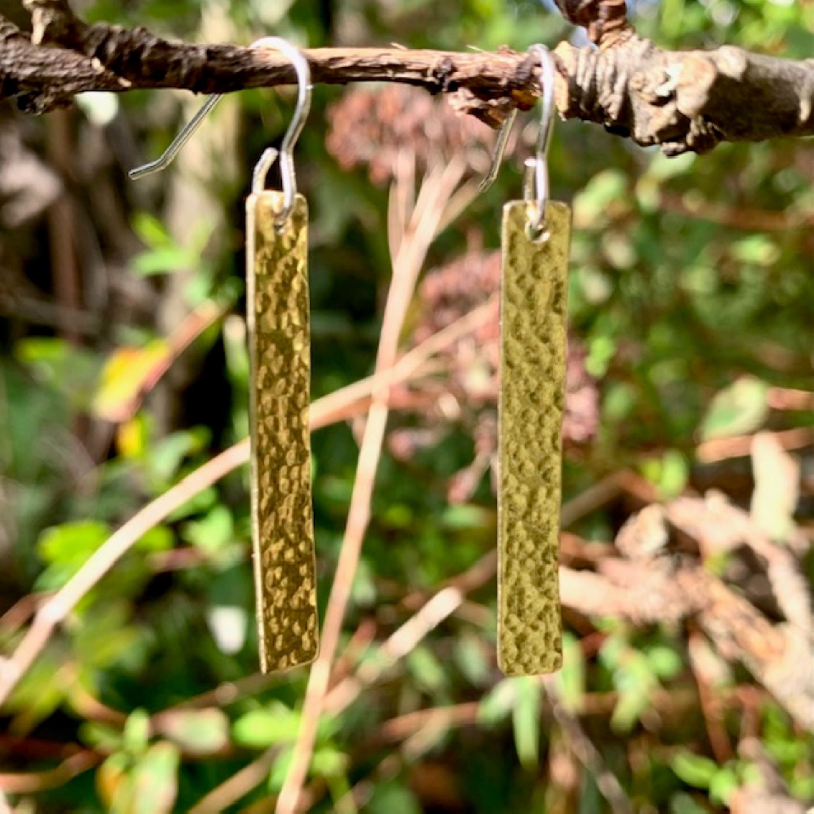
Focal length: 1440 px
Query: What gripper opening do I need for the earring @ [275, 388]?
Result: 5 millimeters.
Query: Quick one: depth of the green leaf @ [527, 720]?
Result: 226 millimeters.
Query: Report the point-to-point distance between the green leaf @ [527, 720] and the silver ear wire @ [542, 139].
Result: 122 millimeters.
